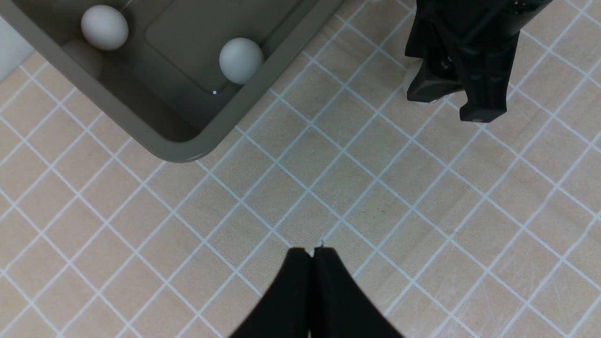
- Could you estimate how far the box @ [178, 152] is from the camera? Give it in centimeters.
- 30.0 centimeters or so.
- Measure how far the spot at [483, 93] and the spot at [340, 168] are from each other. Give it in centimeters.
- My estimate is 15.1 centimeters.
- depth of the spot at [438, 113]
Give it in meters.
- Close to 0.381 meters.
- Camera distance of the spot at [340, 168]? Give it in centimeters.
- About 37.9 centimeters.
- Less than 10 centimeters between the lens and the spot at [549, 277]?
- no
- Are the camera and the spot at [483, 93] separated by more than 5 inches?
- yes
